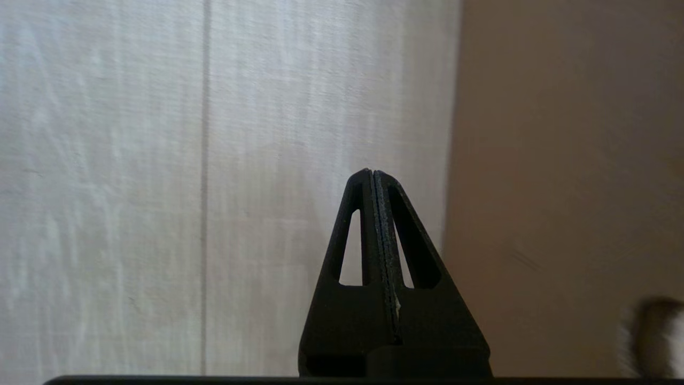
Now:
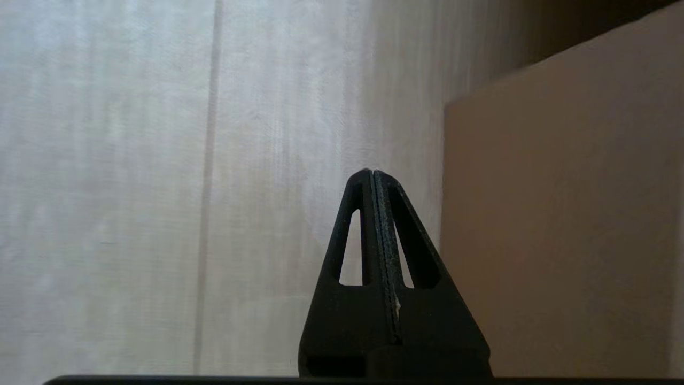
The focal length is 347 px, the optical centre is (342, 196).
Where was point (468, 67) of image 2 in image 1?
out of view
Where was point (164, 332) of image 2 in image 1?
[165, 183]
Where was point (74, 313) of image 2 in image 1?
[69, 158]
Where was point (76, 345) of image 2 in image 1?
[75, 193]
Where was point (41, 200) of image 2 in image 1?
[16, 27]
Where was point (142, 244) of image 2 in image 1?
[136, 85]
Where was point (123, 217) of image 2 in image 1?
[112, 52]
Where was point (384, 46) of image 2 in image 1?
out of view
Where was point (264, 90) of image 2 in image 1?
out of view
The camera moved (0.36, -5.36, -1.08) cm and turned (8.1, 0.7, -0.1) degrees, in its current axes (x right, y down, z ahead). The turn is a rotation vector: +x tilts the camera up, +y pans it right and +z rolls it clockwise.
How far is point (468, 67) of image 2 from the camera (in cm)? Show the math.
Same point in image 1: out of view, so can't triangulate
Estimated depth ≈ 20.7 cm
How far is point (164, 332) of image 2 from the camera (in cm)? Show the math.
Same point in image 1: (165, 183)
Lens distortion: small
Corrected for the turn = (165, 183) rotated by (-8.1, -0.7, 0.1) degrees = (159, 232)
Disparity in y = 232 - 332 = -100 px
Pixels from centre = 232 - 196 = 36 px
Depth = (focal length × move down - pixels from centre × move ahead) / disparity = (347 × (-5.36) - 36 × (-1.08)) / (-100) = (-1859.92 - (-38.88)) / (-100) = -1821.04 / (-100) = 18.2 cm
